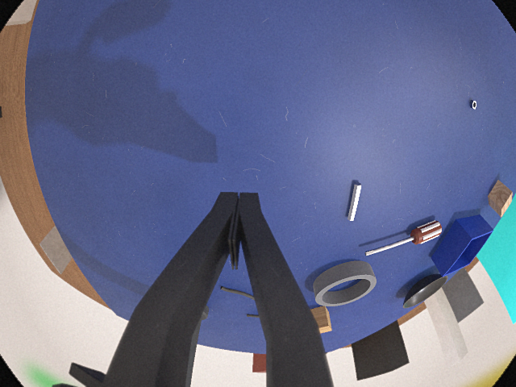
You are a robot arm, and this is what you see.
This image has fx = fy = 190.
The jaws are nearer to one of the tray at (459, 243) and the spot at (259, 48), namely the spot at (259, 48).
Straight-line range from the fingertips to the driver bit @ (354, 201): 11 centimetres.
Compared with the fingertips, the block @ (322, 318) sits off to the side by 13 centimetres to the right.
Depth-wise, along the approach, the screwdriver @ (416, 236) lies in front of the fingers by 3 centimetres.
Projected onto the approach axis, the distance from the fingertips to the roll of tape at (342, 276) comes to 3 centimetres.
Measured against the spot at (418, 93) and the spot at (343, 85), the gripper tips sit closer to the spot at (343, 85).
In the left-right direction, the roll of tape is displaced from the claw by 12 centimetres to the right.
